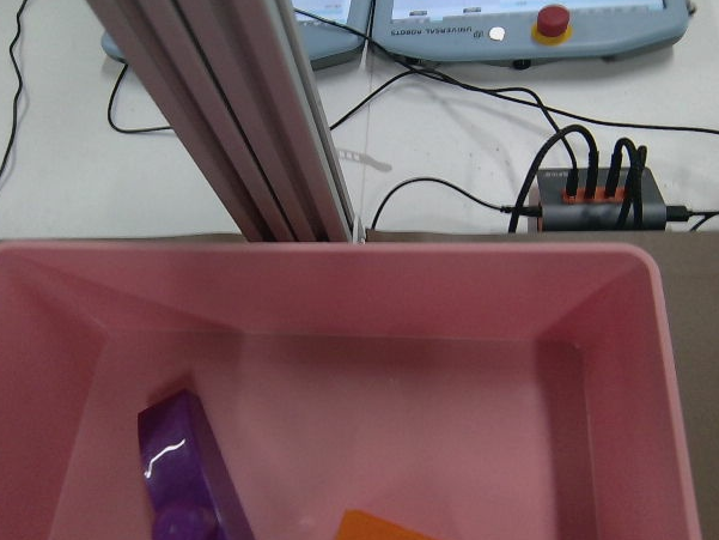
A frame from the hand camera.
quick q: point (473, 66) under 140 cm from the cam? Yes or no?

Yes.

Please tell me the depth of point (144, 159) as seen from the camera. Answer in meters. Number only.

0.578

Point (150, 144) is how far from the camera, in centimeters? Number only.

58.7

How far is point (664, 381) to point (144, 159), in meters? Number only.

0.525

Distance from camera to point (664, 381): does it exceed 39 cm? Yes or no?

No.

